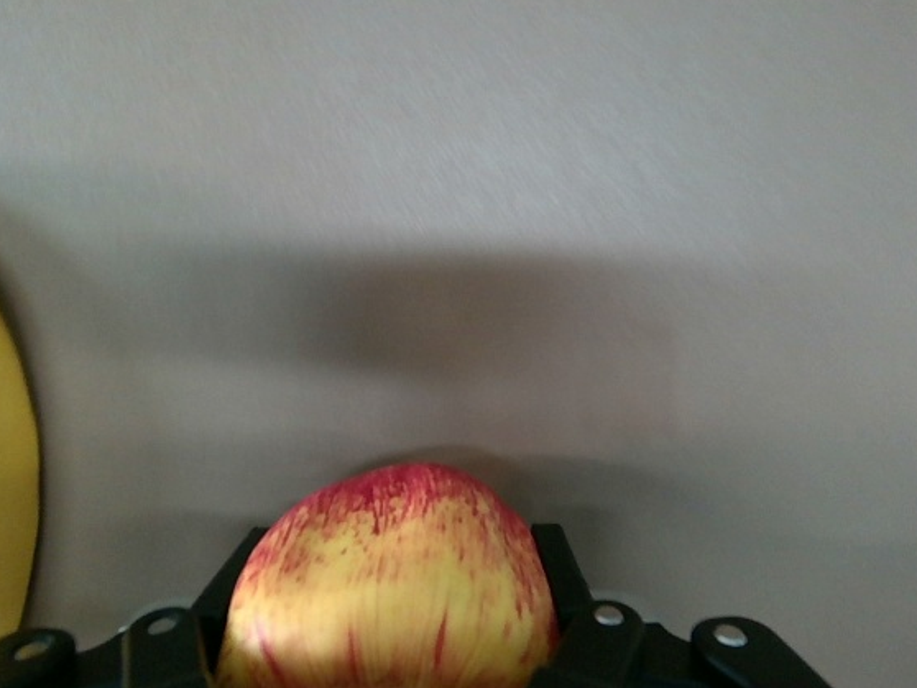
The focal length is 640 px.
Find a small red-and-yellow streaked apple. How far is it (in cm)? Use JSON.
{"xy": [396, 587], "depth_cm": 10.4}
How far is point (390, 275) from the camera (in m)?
0.160
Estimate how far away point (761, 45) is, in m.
0.149
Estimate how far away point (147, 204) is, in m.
0.162
